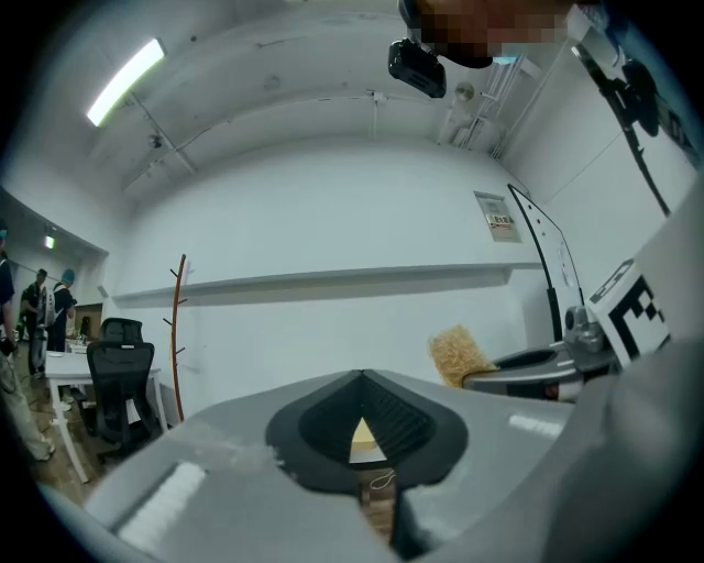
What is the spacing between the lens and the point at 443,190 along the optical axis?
118.8 cm

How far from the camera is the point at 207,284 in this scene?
106.1 cm

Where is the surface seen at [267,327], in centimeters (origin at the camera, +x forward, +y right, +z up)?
(107.5, -61.4, -30.2)

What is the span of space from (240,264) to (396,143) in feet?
5.98

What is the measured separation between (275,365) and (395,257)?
1.09m

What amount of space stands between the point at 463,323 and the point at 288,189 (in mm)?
1688

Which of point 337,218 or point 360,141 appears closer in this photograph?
point 337,218

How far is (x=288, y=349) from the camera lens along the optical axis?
1.04 meters

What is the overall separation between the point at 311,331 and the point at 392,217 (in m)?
0.96

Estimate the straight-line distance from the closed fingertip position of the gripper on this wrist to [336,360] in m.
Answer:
1.02

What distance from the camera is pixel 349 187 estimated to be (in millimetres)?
1188

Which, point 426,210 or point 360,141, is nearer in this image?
point 426,210

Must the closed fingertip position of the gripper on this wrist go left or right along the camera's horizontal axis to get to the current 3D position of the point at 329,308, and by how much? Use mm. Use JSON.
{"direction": "left", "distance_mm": 178}

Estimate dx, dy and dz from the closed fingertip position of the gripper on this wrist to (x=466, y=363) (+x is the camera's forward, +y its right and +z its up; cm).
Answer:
(1.8, 9.5, -2.0)

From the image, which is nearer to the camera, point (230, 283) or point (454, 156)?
point (230, 283)

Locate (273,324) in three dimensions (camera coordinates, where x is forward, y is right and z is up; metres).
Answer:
(1.078, -0.571, -0.285)

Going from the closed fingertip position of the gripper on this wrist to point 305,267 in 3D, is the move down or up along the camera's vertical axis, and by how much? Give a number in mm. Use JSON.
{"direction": "up", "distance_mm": 158}

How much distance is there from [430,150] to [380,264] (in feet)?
4.78

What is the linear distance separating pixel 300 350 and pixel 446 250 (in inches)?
46.96

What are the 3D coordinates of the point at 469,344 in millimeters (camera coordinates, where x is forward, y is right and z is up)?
(132, 106, -56)

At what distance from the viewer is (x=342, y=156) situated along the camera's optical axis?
130.2 cm

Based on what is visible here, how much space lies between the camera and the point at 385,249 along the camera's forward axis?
104.0cm

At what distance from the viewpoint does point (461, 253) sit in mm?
1034

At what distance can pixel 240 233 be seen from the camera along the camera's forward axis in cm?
110.0

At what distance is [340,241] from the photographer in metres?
1.06
